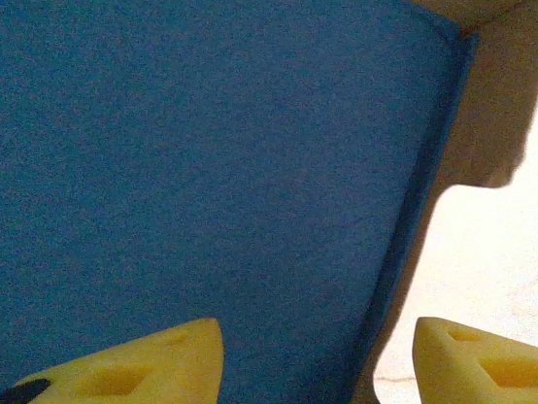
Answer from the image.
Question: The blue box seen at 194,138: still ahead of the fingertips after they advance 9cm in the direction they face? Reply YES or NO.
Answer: NO

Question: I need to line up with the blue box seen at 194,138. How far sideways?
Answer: Left 4.3cm

